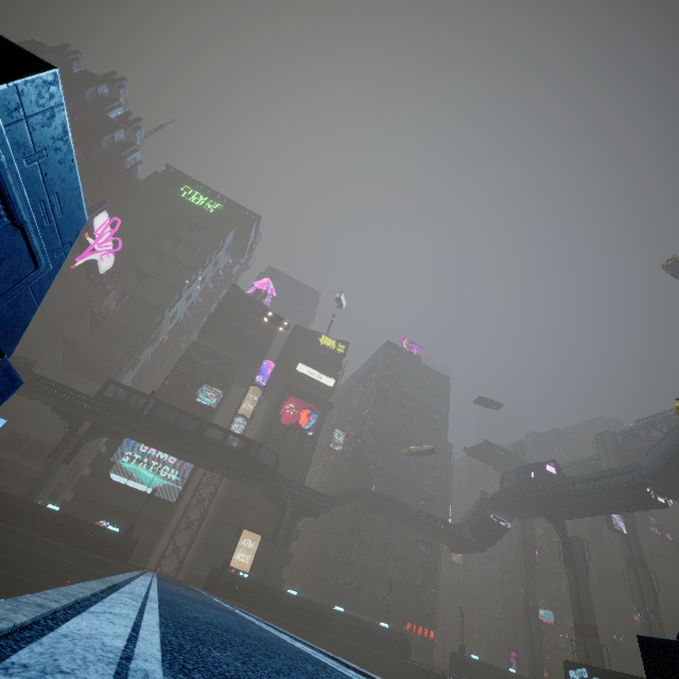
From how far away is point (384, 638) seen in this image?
37.4 m

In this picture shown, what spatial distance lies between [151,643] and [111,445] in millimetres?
52149

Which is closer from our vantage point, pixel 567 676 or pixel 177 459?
pixel 567 676

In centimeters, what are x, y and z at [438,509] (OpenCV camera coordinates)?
(1767, 3033, 6047)

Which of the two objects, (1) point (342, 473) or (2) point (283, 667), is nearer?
(2) point (283, 667)

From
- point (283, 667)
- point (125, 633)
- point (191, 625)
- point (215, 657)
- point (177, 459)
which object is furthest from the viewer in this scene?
point (177, 459)

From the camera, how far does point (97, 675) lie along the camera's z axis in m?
1.59

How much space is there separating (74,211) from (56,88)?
2.27ft

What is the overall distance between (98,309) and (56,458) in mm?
30238

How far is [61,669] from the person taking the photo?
1.51 m

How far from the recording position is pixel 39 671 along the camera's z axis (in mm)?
1454

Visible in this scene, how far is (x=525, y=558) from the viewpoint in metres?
53.2

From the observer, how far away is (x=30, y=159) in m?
1.63

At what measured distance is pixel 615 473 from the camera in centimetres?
3200

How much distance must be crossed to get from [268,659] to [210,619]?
3.13 meters

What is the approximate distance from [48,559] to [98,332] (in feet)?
120

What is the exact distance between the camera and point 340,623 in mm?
36562

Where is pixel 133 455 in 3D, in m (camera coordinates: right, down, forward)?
(-27.26, 15.34, 44.84)

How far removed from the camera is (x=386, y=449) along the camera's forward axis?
62406 millimetres

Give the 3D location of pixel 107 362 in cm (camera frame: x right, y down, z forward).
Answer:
(-3715, 366, 5441)

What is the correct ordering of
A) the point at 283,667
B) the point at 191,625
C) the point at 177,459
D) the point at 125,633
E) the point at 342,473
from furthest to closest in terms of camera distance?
the point at 342,473
the point at 177,459
the point at 191,625
the point at 283,667
the point at 125,633

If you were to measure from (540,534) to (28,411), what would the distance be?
9536 cm

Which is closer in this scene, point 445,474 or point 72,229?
point 72,229
